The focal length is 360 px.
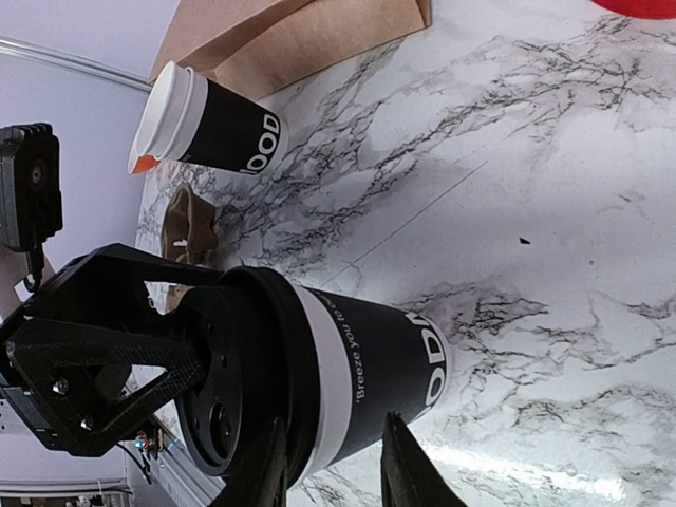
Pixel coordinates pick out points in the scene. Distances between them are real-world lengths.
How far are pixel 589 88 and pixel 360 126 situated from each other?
6.53 inches

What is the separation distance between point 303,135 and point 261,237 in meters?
0.103

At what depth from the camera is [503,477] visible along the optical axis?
14.7cm

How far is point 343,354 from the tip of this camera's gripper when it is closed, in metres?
0.029

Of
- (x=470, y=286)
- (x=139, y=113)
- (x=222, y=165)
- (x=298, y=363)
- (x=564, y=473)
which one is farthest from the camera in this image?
(x=139, y=113)

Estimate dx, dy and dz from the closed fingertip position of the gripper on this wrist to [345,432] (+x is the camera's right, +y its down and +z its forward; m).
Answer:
(0.004, 0.009, 0.017)

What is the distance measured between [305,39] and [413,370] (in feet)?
0.945

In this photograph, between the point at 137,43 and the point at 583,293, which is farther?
the point at 137,43

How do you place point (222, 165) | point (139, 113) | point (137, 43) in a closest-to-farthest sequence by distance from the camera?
point (222, 165) → point (137, 43) → point (139, 113)

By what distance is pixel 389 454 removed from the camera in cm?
8.4

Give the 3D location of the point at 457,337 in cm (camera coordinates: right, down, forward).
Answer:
(6.9, 4.7, 18.4)

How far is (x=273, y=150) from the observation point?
322mm

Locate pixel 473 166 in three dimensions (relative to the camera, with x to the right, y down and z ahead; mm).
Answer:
(82, -48, 192)

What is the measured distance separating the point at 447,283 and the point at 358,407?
0.341 feet

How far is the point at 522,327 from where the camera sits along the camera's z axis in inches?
6.27

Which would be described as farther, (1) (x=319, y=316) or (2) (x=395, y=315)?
(2) (x=395, y=315)

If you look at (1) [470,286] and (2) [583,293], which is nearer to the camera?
(2) [583,293]

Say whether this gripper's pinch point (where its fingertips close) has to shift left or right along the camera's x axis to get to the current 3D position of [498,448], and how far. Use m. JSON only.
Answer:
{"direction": "right", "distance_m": 0.085}

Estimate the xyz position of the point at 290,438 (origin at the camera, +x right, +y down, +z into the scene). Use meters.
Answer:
(-0.011, 0.055, 0.097)

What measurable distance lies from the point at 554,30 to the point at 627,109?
0.223 feet

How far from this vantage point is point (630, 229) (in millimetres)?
125

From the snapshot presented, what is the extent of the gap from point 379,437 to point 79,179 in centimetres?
87.1

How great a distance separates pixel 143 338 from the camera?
123 mm

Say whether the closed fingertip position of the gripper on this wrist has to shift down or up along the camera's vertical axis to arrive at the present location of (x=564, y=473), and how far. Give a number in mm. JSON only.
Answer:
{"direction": "down", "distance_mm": 54}

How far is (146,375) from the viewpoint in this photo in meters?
0.563

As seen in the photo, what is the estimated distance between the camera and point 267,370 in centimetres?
10.2

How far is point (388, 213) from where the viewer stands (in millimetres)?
234
